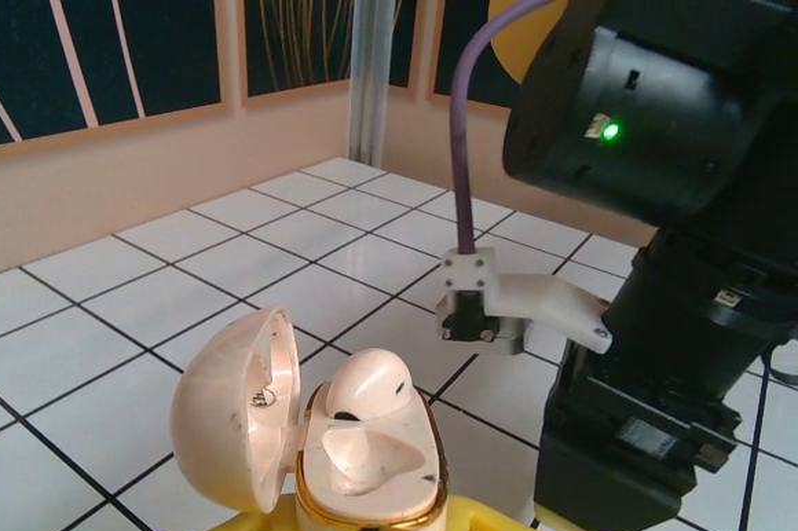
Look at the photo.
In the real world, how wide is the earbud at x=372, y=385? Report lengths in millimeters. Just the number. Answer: 15
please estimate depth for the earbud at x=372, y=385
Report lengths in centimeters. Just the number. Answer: 9.0
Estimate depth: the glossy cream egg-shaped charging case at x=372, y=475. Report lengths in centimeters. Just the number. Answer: 8.1
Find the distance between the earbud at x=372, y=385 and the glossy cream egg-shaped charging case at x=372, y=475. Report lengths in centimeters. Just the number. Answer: 1.5
